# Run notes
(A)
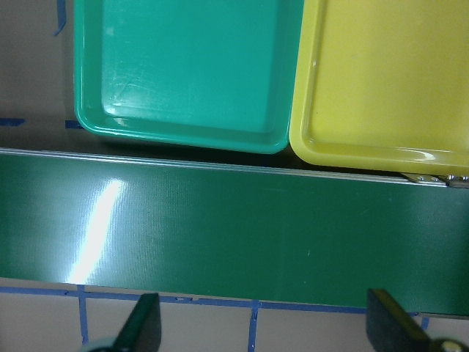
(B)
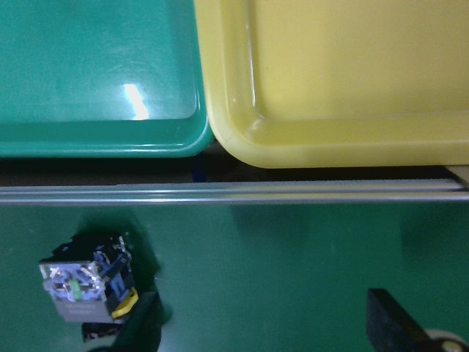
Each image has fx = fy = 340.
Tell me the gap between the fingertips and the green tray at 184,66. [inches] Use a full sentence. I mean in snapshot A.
The gap between the jaw tips and the green tray at 184,66 is about 12.1 in.
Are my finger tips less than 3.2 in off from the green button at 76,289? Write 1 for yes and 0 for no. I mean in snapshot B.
0
